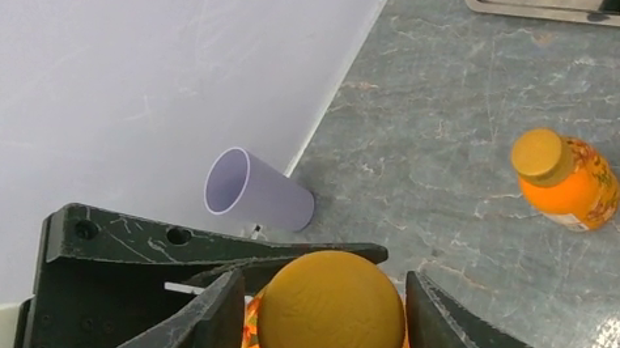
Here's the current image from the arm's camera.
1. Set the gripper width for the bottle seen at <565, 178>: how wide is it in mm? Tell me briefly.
Around 61 mm across.
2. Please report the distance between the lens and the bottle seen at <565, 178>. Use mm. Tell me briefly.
Somewhere near 381 mm.
